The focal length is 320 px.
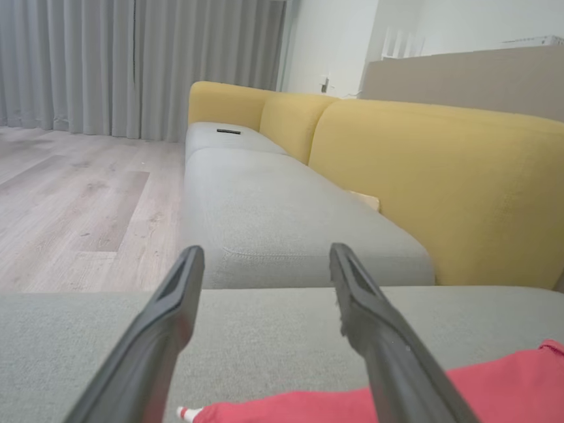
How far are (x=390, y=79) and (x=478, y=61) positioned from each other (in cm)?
53.6

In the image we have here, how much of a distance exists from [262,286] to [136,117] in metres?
3.360

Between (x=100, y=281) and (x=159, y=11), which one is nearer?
(x=100, y=281)

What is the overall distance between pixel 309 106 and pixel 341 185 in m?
0.655

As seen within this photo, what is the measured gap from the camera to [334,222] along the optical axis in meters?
0.788

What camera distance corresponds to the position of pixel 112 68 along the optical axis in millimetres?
3178

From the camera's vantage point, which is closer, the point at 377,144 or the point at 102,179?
the point at 377,144

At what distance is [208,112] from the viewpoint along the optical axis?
109.30 inches

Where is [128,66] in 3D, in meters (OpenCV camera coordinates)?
(-1.563, -1.475, 3.199)

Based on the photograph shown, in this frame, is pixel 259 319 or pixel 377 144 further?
pixel 377 144

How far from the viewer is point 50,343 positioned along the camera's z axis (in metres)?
0.293

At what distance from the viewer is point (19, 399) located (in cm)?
23.0

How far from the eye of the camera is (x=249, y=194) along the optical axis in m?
0.895

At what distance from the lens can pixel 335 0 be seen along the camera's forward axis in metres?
2.289

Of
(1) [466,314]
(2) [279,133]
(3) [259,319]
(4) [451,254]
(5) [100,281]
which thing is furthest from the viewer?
(2) [279,133]

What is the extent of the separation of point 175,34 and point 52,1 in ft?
3.736

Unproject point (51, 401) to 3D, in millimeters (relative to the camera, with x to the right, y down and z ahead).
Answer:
(-186, 153, 234)

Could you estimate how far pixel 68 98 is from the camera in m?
3.130

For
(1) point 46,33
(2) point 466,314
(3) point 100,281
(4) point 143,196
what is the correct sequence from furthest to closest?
(1) point 46,33
(4) point 143,196
(3) point 100,281
(2) point 466,314

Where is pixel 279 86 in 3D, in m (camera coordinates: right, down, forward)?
(-0.028, -1.353, 3.515)

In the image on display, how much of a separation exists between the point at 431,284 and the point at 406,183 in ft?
1.081

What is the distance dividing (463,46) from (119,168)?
219.4 centimetres

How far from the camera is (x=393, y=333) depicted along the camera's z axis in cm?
7.1
